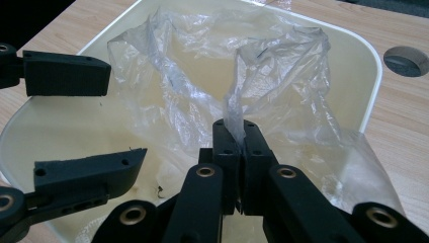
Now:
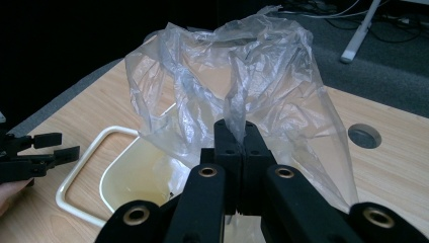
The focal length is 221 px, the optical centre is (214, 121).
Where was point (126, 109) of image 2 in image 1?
hidden
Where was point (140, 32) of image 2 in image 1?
out of view
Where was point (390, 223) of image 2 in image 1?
on the gripper
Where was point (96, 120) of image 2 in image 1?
hidden
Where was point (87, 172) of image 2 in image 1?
hidden
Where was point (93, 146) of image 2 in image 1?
hidden
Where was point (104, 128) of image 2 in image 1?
hidden
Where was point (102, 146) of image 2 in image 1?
hidden
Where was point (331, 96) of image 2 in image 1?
[357, 15]
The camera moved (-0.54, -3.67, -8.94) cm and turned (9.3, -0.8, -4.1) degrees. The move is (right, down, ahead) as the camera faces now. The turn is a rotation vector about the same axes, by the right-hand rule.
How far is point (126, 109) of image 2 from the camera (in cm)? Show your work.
Match in image 1: hidden, so can't triangulate
Depth by eye ≈ 45.2 cm
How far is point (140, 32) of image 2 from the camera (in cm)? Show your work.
Match in image 1: out of view, so can't triangulate
Depth by eye ≈ 133.1 cm
